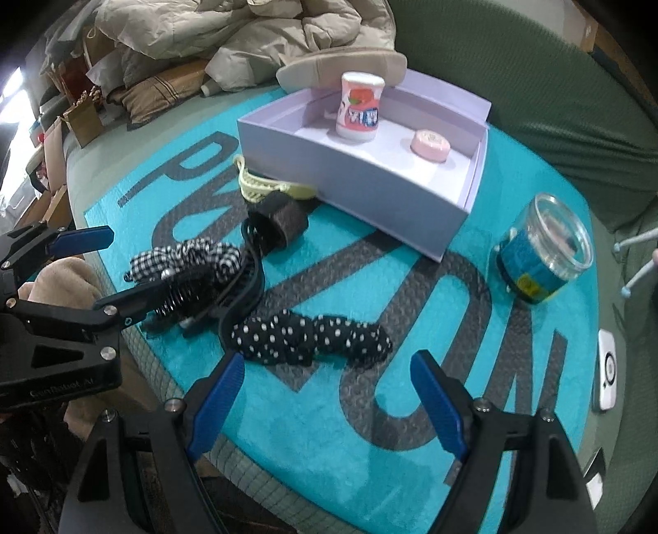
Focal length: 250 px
**Now find how far the surface at (201, 387) is from the surface at (346, 310). Measure in inches.**
Around 4.5 inches, point to point.

**For this image, determine the depth of the surface at (395, 373). Measure in inches.**
About 6.2 inches from the camera.

**Verify: the surface at (359, 104) has smaller depth from the camera than the surface at (129, 324). Write 1 for yes and 0 for no.**
0

**Estimate the extra distance from the camera to the surface at (514, 324) compared with the surface at (201, 387). Measure in inches.**
3.7 inches behind.

**Which of these is closer to the viewer: the surface at (346, 310) or the surface at (318, 413)?**
It looks like the surface at (318, 413) is nearer.

**Tell me how far it is between the surface at (395, 373) and the surface at (359, 104). Measure in inches.**
Roughly 10.6 inches.

